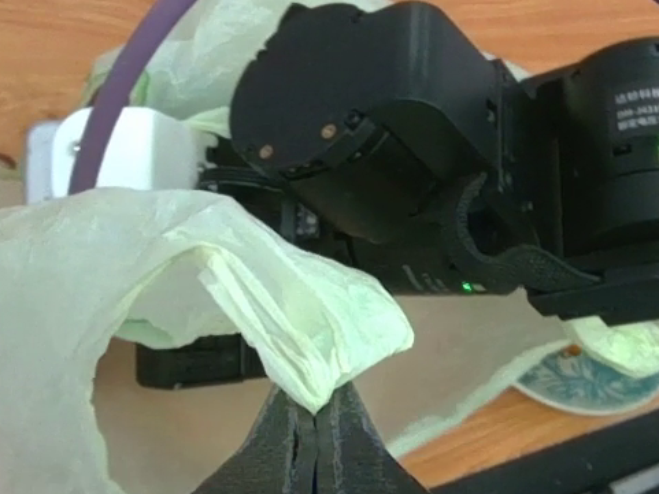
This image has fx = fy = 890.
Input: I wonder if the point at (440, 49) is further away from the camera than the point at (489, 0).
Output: no
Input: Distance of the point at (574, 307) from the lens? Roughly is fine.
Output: 0.28 metres
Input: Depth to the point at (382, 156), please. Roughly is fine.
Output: 0.26 metres
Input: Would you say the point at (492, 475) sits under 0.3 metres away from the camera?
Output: no
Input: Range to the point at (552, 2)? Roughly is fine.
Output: 0.77 metres
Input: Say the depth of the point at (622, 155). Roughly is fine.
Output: 0.26 metres
